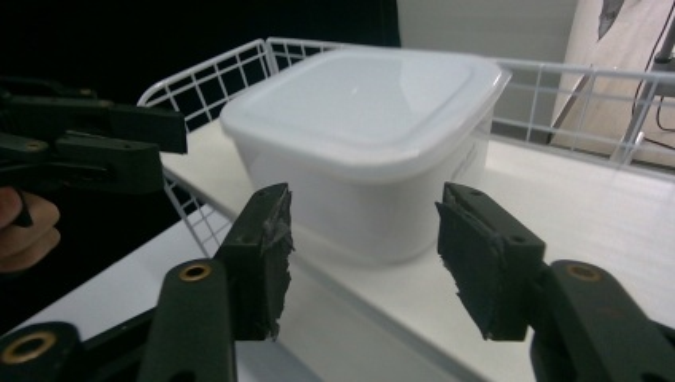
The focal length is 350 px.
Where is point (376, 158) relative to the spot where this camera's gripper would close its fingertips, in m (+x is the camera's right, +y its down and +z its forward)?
(0.006, -0.020, 0.013)

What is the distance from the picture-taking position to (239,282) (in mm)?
70

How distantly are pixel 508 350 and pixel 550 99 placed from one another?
169.7cm

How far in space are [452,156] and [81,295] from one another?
1.738ft

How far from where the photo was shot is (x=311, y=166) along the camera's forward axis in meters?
0.139

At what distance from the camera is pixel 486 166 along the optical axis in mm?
213

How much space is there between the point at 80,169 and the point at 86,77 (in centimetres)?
98.2

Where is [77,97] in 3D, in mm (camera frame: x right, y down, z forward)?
(-148, -54, 196)

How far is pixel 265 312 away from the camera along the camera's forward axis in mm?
71

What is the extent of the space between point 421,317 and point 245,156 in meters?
0.114

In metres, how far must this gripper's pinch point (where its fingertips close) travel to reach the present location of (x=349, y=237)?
0.055

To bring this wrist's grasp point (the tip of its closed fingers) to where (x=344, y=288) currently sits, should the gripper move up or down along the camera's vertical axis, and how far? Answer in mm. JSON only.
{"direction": "down", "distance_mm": 37}

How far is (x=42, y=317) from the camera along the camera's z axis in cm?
44.5

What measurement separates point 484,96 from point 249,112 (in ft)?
0.370

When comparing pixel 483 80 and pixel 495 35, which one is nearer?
pixel 483 80

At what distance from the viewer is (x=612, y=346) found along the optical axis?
0.049 meters

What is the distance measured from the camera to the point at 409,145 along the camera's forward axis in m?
0.128

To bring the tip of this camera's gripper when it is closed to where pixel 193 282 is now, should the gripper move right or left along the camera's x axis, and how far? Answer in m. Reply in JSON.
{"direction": "left", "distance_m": 0.035}

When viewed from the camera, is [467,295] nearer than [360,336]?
Yes

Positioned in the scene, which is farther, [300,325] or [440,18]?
[440,18]

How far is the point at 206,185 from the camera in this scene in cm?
24.9

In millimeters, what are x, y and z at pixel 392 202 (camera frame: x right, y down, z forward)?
(22, 4, 137)

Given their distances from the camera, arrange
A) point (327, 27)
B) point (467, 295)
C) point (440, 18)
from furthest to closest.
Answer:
point (440, 18)
point (327, 27)
point (467, 295)

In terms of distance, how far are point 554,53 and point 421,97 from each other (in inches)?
62.41

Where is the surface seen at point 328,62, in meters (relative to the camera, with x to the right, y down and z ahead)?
(-0.005, -0.082, 0.218)

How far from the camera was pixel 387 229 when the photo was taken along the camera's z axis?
14.8 cm

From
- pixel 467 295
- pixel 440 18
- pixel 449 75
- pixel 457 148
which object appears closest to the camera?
pixel 467 295
